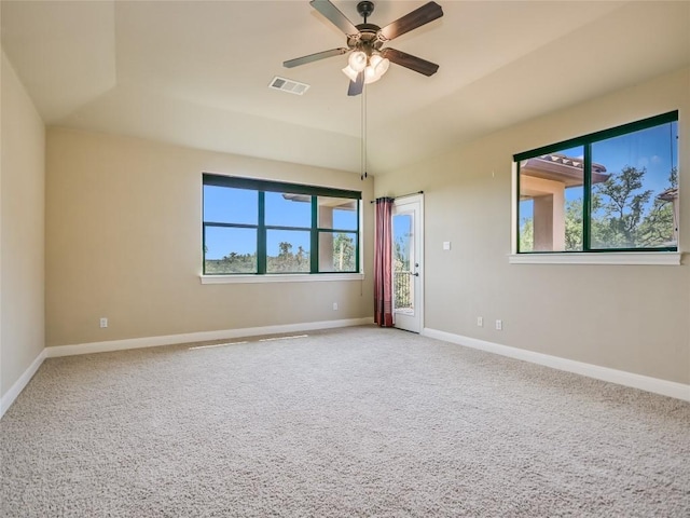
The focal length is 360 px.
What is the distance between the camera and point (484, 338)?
181 inches

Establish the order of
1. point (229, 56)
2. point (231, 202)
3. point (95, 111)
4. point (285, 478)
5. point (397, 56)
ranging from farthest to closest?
point (231, 202), point (95, 111), point (229, 56), point (397, 56), point (285, 478)

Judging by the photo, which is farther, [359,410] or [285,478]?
[359,410]

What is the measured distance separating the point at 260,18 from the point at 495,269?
3.62m

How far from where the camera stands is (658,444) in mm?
2264

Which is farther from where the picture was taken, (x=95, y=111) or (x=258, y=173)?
(x=258, y=173)

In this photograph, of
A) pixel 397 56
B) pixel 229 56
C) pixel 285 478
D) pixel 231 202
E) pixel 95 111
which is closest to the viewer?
pixel 285 478

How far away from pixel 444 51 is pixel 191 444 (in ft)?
11.9

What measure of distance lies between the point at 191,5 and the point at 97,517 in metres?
3.13

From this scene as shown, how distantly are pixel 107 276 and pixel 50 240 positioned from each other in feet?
2.33

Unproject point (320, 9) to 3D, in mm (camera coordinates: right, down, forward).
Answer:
(-146, -1504, 2184)

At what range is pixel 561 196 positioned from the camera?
3934 mm

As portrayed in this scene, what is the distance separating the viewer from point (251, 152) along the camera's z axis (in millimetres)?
5348

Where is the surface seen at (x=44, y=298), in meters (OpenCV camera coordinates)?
(-3.45, 0.45, 4.16)

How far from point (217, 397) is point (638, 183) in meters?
4.21

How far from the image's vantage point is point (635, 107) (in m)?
3.27

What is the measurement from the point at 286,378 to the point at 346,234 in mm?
3375

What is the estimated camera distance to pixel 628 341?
3.31 m

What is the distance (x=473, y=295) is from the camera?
475 cm

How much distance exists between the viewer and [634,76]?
10.4 feet

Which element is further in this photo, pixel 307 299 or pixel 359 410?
pixel 307 299

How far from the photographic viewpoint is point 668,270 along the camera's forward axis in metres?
3.06

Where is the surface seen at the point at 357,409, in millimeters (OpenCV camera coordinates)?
(95, 1155, 2783)
